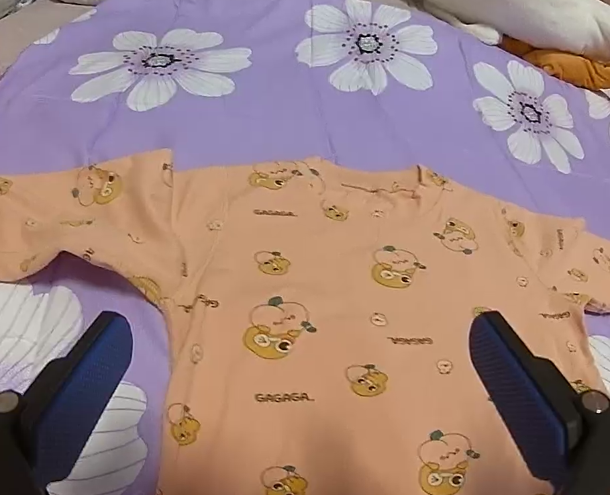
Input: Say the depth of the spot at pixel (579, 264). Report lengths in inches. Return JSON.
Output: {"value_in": 14.9}
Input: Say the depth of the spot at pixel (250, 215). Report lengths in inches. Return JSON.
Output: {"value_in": 12.9}
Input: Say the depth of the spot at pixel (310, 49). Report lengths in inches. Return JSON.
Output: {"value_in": 22.3}
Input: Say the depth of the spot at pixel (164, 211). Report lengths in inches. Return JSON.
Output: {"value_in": 11.5}
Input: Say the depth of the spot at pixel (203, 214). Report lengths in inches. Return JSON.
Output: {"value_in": 12.4}
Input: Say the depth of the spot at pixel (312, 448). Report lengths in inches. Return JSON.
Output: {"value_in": 8.3}
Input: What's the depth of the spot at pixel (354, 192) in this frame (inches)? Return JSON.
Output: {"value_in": 14.6}
